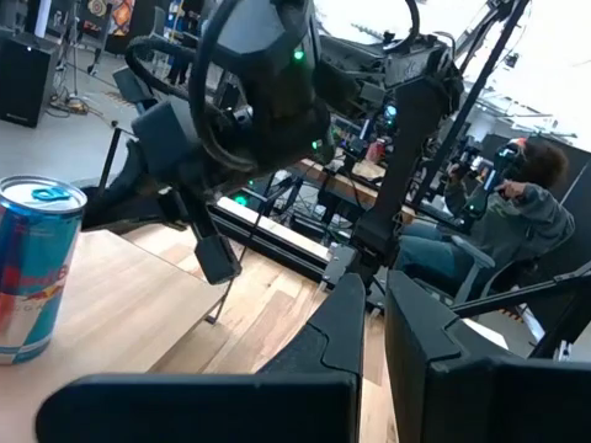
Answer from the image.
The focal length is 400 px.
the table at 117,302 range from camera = 42.8 centimeters.
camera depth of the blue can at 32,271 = 28.1 centimeters.
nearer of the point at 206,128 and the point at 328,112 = The point at 206,128.
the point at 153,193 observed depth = 32.4 centimeters.
